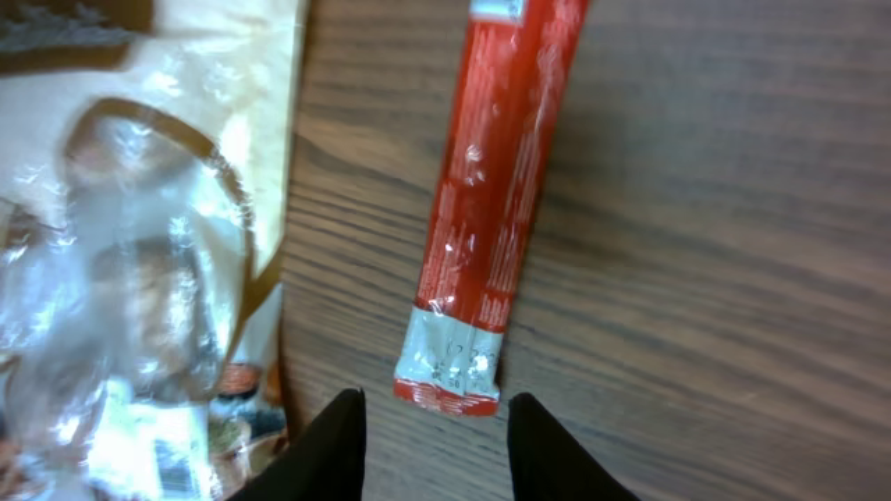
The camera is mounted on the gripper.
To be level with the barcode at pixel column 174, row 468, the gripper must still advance 32 mm.
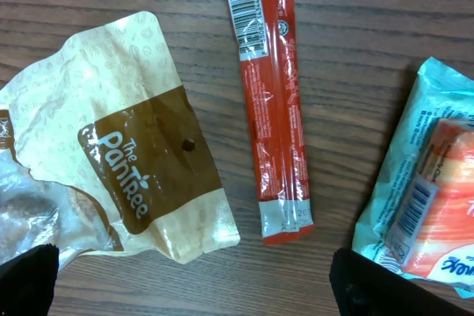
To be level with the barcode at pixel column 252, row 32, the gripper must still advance 84 mm.
